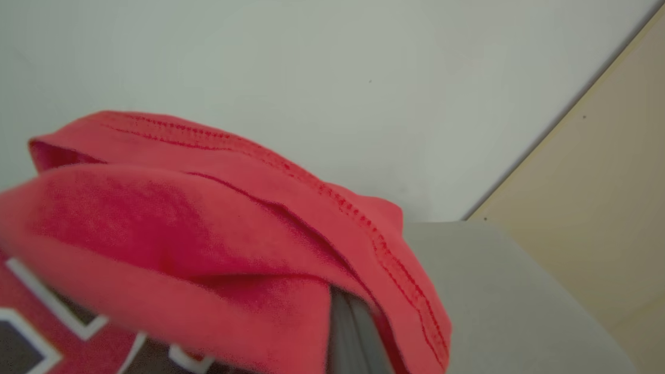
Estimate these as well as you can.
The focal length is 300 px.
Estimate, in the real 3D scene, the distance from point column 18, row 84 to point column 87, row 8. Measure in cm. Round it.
13
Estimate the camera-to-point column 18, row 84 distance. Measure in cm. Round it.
32
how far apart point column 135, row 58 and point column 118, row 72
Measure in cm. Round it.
3
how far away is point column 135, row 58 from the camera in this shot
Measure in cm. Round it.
35
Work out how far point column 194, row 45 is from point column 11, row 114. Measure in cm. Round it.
24
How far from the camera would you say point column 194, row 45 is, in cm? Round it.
36
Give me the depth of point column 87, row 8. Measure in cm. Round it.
31
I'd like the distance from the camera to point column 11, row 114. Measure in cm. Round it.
33
